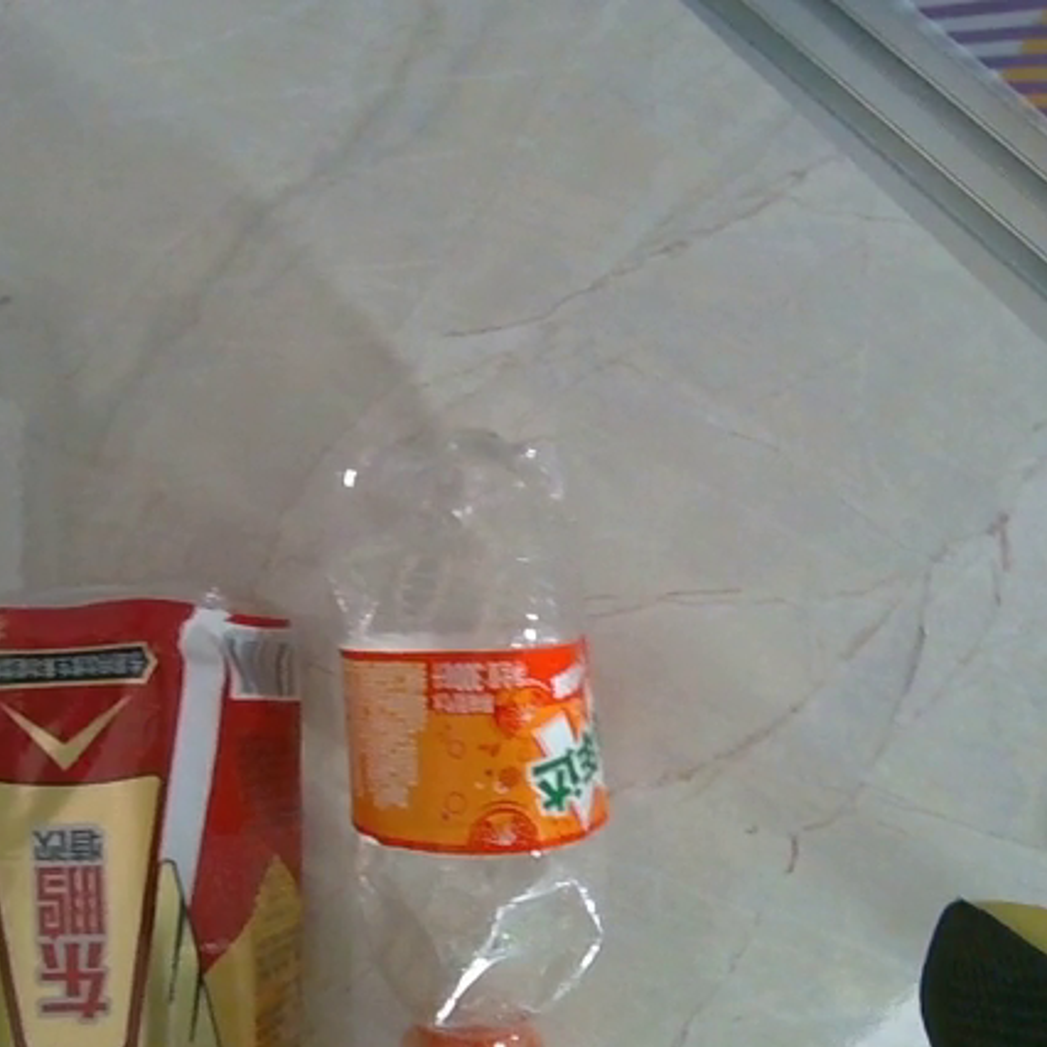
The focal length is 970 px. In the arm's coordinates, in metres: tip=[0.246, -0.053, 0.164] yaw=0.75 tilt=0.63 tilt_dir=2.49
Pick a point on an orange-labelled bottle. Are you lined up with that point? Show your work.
Orange-labelled bottle: at (468, 787)
Spot straight below the gripper: (507, 849)
Gap right in the picture: about -0.008 m
Gap up in the picture: about 0.012 m
Picture right, in the arm's axes = (cos(yaw), sin(yaw)) = (cos(0.75), sin(0.75)) = (0.732, 0.682)
Picture up, in the arm's axes = (-sin(yaw), cos(yaw)) = (-0.682, 0.732)
Move = gap right * picture right + gap up * picture up = -0.008 * (0.732, 0.682) + 0.012 * (-0.682, 0.732) = (-0.014, 0.003) m
Target = tip + move = (0.246, -0.053) + (-0.014, 0.003) = (0.232, -0.050) m
Length of the move = sqrt((-0.014)^2 + 0.003^2) = 0.014 m
Lined up (within 0.02 m)? 0.014 < 0.02, so yes
